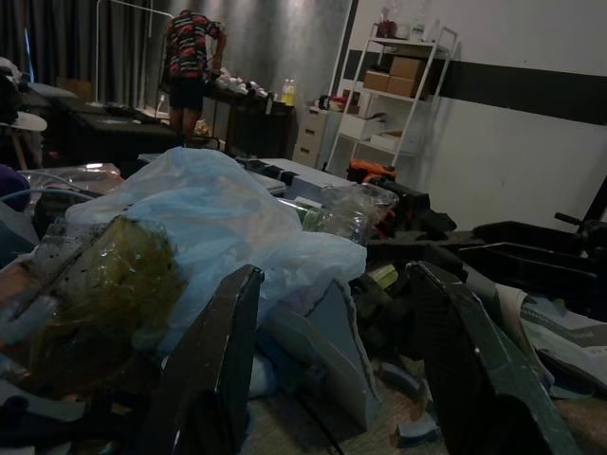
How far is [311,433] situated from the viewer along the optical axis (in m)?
0.210

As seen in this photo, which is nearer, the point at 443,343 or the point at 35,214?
the point at 443,343

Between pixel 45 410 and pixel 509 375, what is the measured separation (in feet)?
0.534

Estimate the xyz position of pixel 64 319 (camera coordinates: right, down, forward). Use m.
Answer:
(-0.116, 0.044, 0.179)

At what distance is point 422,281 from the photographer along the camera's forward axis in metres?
0.101

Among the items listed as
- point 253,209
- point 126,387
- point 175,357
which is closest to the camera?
point 175,357

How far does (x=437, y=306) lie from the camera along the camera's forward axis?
0.090m

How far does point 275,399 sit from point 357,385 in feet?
0.162

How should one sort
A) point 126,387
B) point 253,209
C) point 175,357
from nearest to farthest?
point 175,357
point 126,387
point 253,209

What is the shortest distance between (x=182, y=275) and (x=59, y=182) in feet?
0.717

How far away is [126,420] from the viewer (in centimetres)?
16.0

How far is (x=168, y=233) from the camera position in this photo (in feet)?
0.708

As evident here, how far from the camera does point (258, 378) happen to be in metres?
0.229

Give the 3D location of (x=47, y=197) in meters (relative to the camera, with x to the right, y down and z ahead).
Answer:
(-0.209, -0.023, 0.302)

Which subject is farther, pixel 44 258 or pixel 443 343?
pixel 44 258

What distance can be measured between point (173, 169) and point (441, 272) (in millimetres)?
192

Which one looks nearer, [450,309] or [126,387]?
[450,309]

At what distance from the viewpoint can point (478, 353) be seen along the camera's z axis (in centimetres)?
7.1

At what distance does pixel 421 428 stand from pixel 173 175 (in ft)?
0.705

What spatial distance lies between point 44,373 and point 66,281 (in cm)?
4.3

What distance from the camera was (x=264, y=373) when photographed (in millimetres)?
233

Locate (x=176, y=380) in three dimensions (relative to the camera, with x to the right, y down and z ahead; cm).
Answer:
(-2.3, 2.7, 6.7)

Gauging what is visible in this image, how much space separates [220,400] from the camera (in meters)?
0.066
